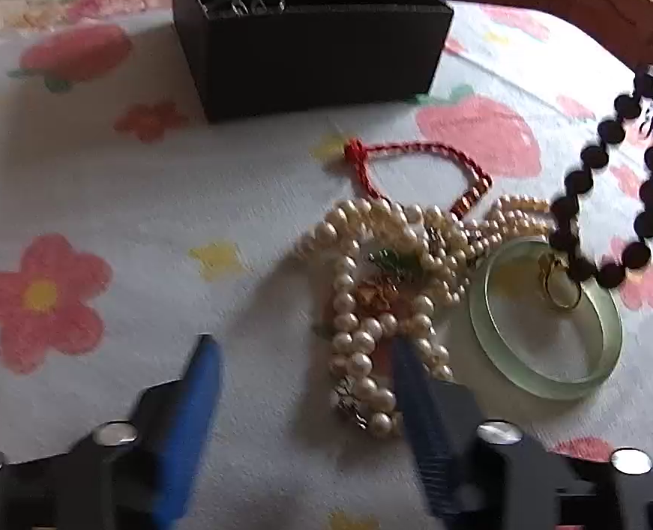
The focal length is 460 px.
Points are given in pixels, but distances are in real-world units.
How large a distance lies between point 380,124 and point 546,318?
0.125 meters

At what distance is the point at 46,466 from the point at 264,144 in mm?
167

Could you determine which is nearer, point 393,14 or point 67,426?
point 67,426

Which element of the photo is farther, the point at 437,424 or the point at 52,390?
the point at 52,390

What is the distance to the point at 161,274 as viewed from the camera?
0.156 m

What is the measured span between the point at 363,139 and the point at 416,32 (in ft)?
0.203

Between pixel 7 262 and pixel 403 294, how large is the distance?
15.0 cm

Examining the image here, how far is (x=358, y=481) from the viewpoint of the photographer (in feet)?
0.413

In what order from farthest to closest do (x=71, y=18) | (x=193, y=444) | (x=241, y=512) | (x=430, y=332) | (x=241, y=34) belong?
(x=71, y=18) > (x=241, y=34) > (x=430, y=332) > (x=241, y=512) > (x=193, y=444)

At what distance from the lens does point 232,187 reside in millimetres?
185

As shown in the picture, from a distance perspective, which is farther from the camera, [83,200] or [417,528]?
[83,200]

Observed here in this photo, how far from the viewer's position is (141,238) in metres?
0.164

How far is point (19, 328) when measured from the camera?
13.3cm

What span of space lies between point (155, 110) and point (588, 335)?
0.224m

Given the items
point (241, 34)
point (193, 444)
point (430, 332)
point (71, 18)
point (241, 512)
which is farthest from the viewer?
point (71, 18)

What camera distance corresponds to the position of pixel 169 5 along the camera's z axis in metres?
0.851

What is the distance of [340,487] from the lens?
124mm

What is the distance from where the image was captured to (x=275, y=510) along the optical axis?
117mm

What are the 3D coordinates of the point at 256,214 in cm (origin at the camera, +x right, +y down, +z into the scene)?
(-2.8, -2.0, 17.9)

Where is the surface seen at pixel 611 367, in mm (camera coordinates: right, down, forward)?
(112, 42, 153)

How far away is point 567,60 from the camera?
0.334 meters

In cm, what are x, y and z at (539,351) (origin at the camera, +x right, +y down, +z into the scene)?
(8.1, 3.4, 16.1)
